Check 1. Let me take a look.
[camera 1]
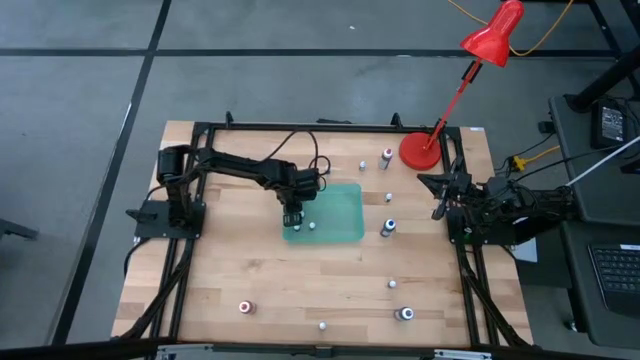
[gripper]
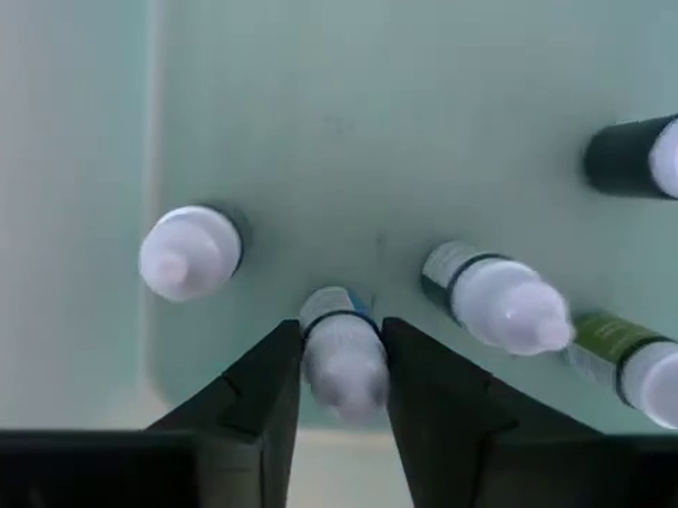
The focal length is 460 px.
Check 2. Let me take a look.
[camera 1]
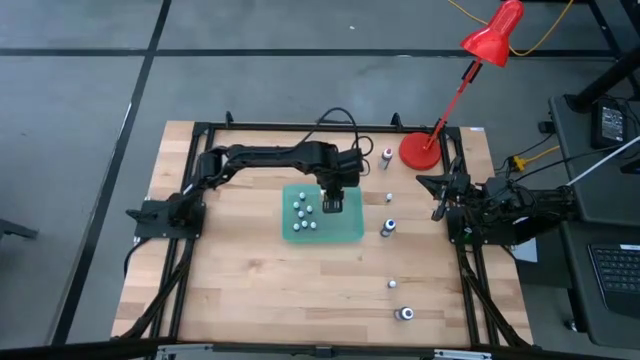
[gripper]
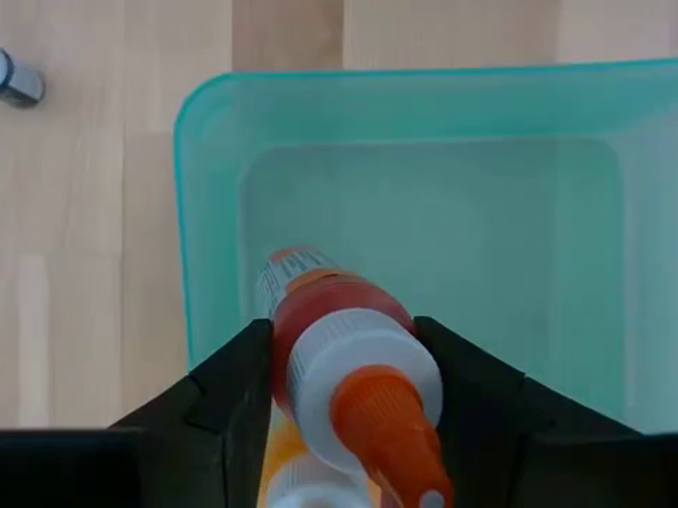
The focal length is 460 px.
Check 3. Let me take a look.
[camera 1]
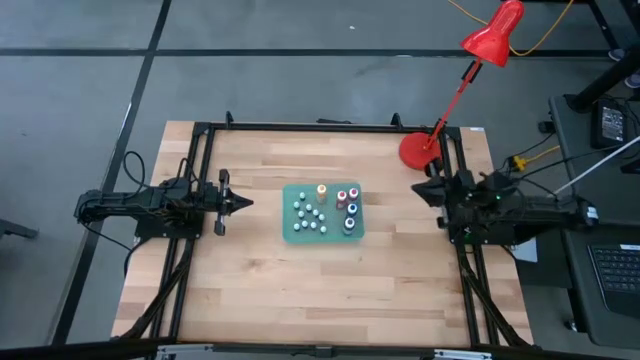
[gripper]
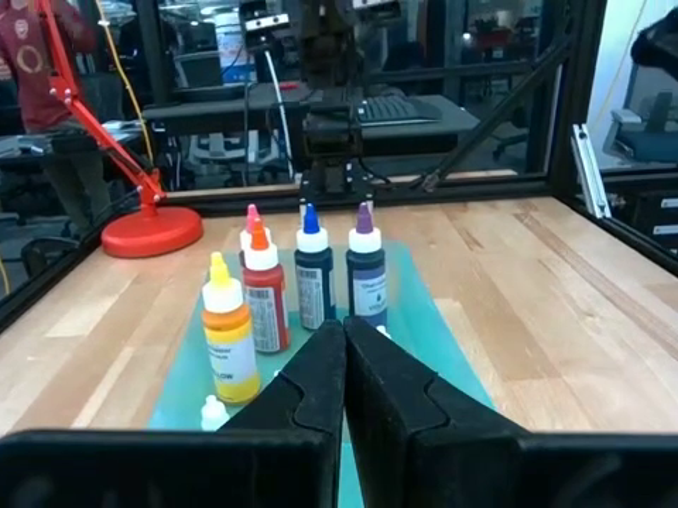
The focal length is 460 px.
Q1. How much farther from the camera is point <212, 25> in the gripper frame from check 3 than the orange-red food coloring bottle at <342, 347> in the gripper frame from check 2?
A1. 110.8 centimeters.

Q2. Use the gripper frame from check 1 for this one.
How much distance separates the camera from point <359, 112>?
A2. Approx. 11.4 centimeters.

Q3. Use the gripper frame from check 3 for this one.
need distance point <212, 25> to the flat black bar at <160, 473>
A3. Approx. 135.1 centimeters.

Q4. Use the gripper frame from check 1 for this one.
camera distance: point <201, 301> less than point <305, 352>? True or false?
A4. False.

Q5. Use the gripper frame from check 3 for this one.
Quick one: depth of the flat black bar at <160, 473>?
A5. Approx. 3.3 centimeters.

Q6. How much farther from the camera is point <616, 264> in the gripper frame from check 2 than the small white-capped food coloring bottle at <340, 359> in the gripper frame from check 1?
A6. 13.2 centimeters.

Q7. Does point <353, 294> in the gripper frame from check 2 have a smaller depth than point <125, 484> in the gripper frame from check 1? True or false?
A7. False.

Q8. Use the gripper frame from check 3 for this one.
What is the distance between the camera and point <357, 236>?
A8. Approx. 39.1 centimeters.

